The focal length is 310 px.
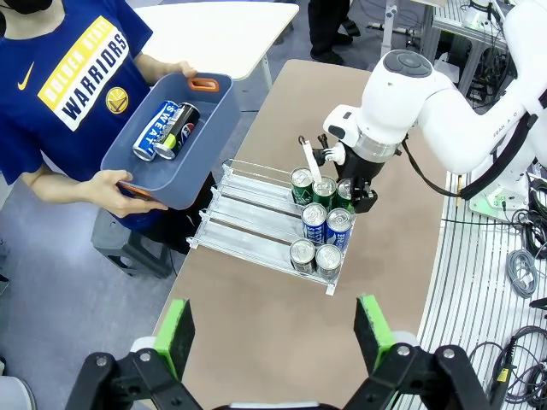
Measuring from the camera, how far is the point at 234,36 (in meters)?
1.180

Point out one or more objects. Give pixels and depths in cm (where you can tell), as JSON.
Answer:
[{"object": "blue can", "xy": [152, 131], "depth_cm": 58.3}, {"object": "black can", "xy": [177, 141], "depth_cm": 58.6}, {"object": "tub", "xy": [206, 112]}, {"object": "dispenser", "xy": [249, 183], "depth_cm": 82.8}]

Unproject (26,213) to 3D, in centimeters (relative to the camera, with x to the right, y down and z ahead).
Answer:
(-218.5, 5.7, 209.1)

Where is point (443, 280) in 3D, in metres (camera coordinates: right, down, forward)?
(0.481, 0.209, 0.776)

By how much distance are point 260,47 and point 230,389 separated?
1169mm

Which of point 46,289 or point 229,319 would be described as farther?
point 46,289

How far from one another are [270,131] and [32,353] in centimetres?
223.8

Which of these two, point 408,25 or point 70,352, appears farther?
point 408,25

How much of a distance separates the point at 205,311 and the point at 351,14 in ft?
10.063

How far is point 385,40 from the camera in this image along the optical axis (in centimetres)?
163.1

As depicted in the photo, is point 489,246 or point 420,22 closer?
point 489,246

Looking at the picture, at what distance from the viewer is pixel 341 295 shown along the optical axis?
0.678 meters

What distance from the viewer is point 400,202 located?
751 mm

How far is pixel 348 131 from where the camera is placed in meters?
0.478

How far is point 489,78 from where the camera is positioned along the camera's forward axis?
1.650 metres

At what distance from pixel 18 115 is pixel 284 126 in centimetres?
71.2

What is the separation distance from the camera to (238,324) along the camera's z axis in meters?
0.681

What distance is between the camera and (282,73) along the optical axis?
40.13 inches
